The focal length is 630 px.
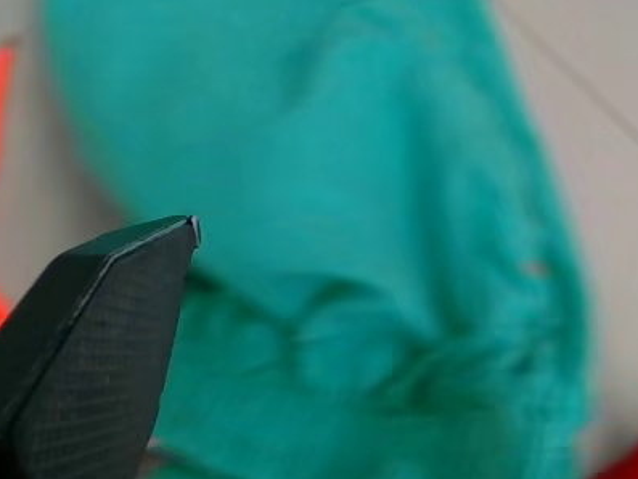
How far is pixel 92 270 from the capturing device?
74 mm

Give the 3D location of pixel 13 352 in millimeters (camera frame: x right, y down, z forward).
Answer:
(-29, 11, 65)

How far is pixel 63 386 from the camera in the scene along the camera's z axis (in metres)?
0.066

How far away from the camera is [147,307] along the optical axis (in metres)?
0.086

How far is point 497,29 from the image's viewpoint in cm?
34.1

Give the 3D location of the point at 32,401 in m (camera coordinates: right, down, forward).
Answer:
(-0.026, 0.014, 0.061)

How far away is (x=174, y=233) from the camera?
0.095 meters

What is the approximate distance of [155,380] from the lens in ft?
0.291

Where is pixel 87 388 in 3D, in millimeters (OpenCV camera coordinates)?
(-24, 15, 70)

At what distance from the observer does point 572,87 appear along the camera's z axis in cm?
31.8

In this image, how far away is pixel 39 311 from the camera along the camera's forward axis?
0.228 feet

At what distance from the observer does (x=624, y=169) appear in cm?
28.2
